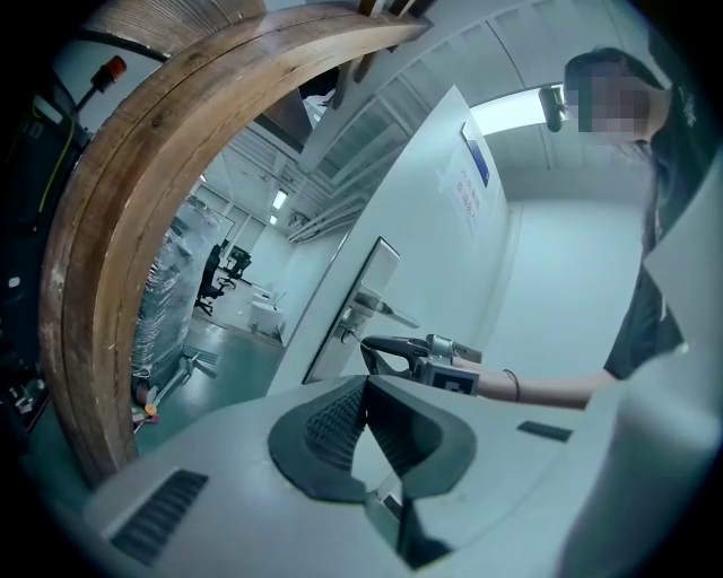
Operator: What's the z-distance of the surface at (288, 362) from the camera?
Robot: About 0.288 m
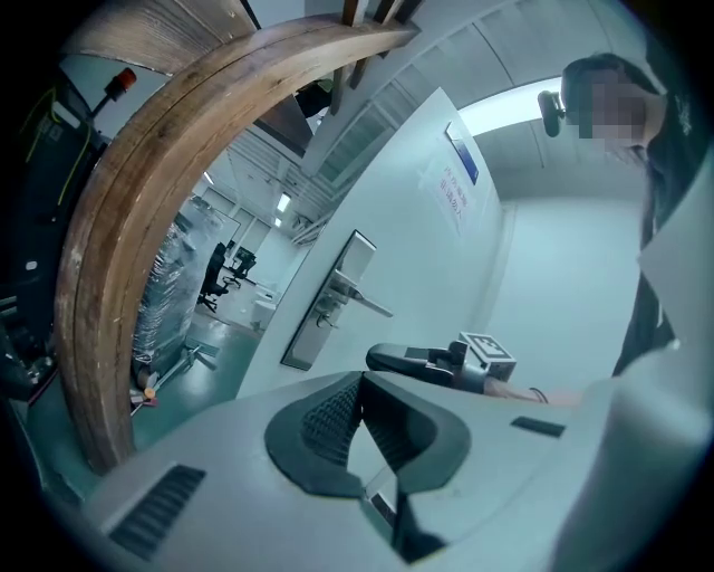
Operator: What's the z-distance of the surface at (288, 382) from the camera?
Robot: About 0.347 m
